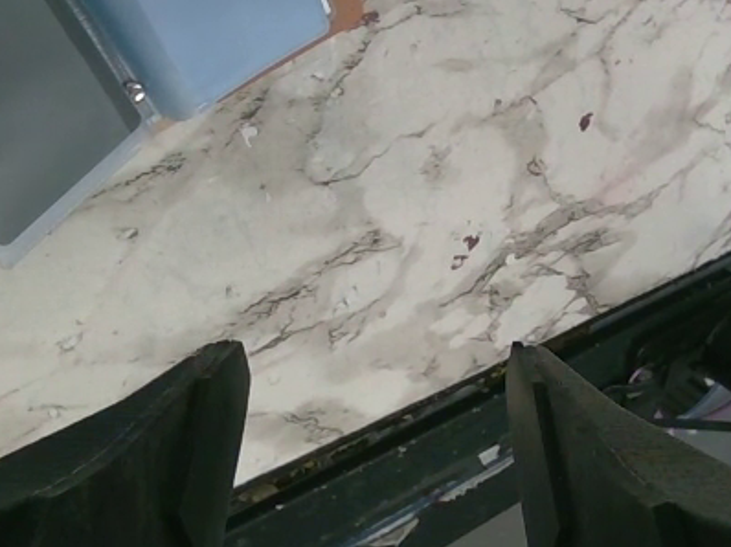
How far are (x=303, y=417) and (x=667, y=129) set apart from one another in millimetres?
243

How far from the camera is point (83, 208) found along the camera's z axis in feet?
0.762

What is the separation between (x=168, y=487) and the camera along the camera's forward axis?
0.104 metres

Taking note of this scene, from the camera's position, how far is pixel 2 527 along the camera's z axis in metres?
0.063

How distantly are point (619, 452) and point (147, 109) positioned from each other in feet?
0.586

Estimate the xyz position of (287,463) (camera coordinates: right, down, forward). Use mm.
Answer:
(-38, 93, 355)

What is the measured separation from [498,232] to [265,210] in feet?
0.419

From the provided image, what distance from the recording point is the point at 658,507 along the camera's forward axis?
0.218 feet

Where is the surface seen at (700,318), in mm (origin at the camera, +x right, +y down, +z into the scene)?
(239, 32, 498)

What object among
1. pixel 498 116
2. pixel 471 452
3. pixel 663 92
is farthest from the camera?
pixel 471 452

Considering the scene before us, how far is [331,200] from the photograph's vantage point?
0.284 metres

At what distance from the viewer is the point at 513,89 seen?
0.302 metres

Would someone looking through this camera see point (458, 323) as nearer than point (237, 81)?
No

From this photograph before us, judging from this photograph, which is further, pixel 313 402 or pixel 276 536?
pixel 276 536

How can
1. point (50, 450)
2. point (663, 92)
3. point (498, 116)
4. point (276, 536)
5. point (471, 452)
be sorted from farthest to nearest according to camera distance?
1. point (471, 452)
2. point (276, 536)
3. point (663, 92)
4. point (498, 116)
5. point (50, 450)

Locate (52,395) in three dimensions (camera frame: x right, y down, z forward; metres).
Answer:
(-0.112, 0.044, 0.263)

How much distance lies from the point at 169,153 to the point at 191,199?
0.019m

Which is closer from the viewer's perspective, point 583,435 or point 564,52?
point 583,435

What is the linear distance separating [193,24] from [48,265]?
91 mm

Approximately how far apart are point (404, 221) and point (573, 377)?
0.643 feet

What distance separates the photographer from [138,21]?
19.8cm

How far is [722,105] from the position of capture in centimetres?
39.3

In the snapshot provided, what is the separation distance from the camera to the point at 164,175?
0.240m
